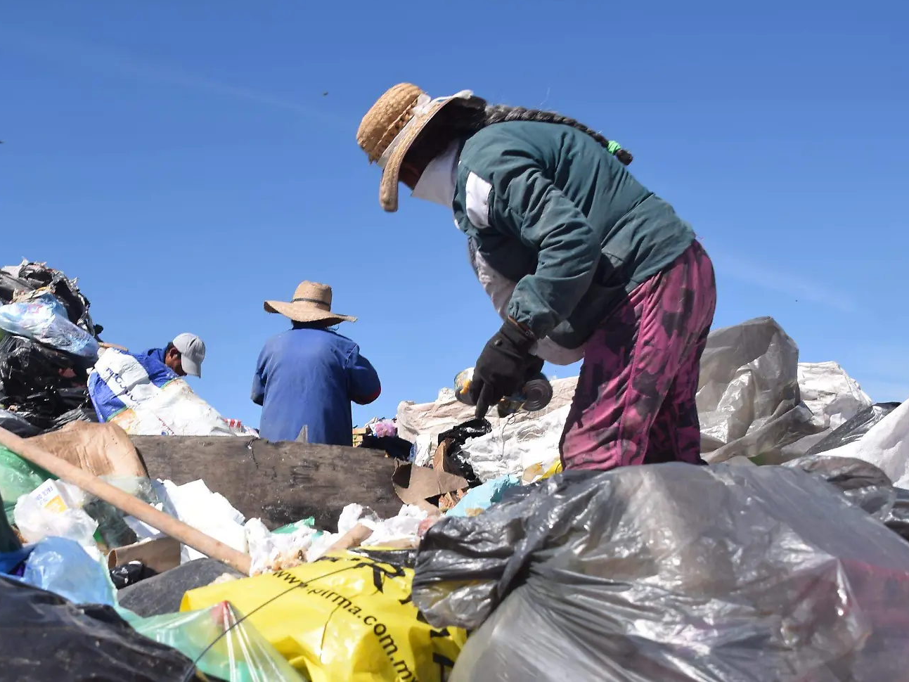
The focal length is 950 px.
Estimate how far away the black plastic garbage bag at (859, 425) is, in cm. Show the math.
Opposite edges: (816, 454), (892, 401)
Physical size ≈ 29.0 cm
Size in the image = √((892 - 816)² + (454 - 401)²) = 93 px
Distance = focal length · physical size / size in the image = 950 · 29.0 / 93 = 296.2 cm
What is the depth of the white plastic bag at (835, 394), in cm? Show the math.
Opposite edges: (799, 362), (840, 424)
Physical size ≈ 31.3 cm
Size in the image = √((840 - 799)² + (424 - 362)²) = 74 px
Distance = focal length · physical size / size in the image = 950 · 31.3 / 74 = 401.8 cm
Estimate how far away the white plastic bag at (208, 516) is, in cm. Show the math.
Opposite edges: (159, 481), (246, 552)
Physical size ≈ 36.9 cm
Size in the image = √((246 - 159)² + (552 - 481)²) = 112 px
Distance = focal length · physical size / size in the image = 950 · 36.9 / 112 = 313.0 cm
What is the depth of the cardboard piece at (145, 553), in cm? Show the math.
Opposite edges: (108, 565), (181, 549)
Physical size ≈ 20.1 cm
Size in the image = √((181 - 108)² + (565 - 549)²) = 75 px
Distance = focal length · physical size / size in the image = 950 · 20.1 / 75 = 254.6 cm
